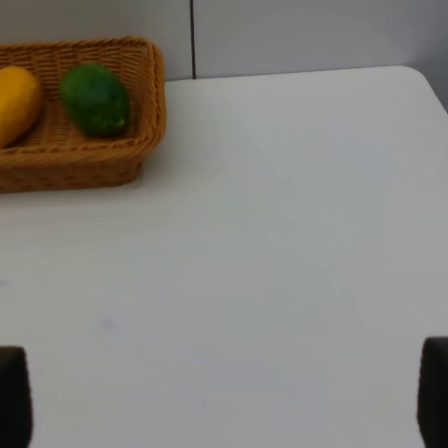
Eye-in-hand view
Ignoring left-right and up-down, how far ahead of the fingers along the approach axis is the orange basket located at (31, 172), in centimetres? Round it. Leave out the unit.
40
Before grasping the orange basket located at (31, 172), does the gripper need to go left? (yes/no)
yes
